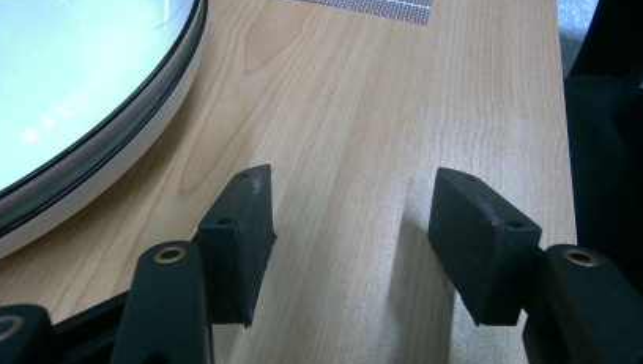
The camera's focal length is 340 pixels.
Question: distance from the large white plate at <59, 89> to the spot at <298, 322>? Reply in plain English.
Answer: Roughly 11.6 centimeters in a straight line.

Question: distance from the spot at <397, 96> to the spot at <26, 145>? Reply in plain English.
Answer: Roughly 13.0 centimeters in a straight line.

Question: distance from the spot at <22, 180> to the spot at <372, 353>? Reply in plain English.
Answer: Roughly 9.0 centimeters in a straight line.

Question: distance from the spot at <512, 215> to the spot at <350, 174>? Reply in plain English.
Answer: Roughly 5.6 centimeters in a straight line.

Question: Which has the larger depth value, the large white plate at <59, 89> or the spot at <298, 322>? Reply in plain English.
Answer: My answer is the large white plate at <59, 89>.

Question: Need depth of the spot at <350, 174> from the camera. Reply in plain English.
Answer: Somewhere near 11.8 centimeters.

